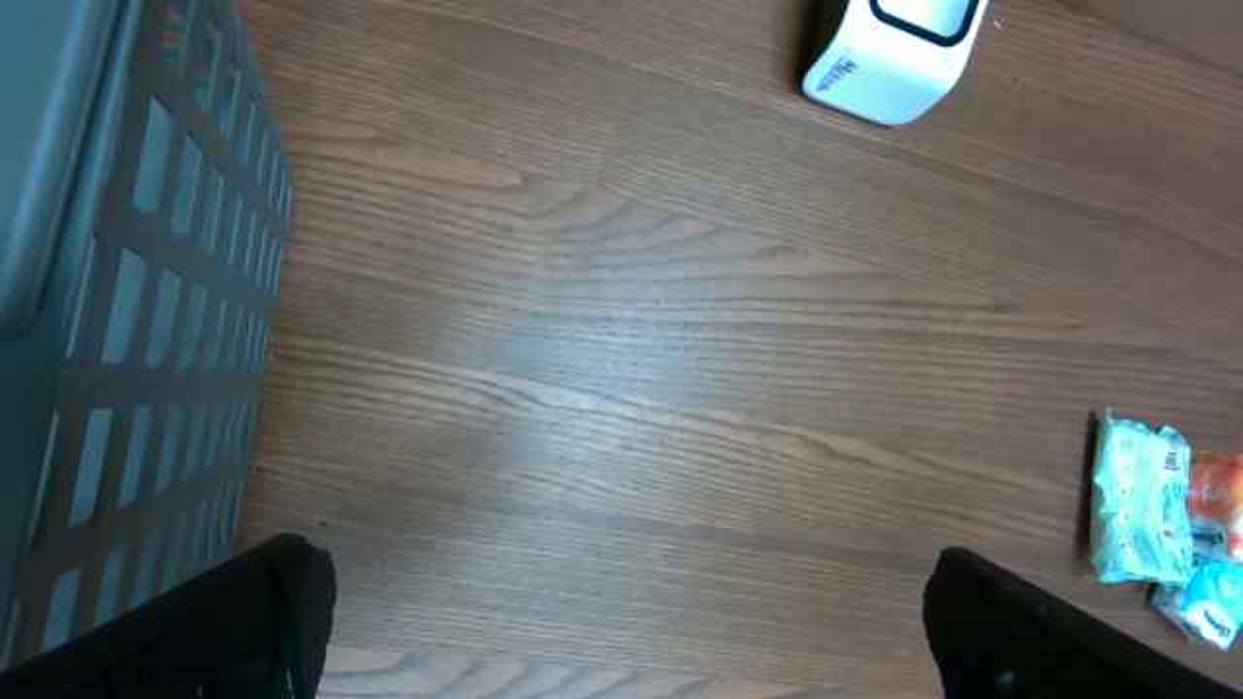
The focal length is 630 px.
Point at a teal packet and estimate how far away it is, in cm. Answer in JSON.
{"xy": [1141, 472], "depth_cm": 45.9}
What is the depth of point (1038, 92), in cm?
49.0
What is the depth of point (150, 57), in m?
0.136
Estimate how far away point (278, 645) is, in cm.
8.6
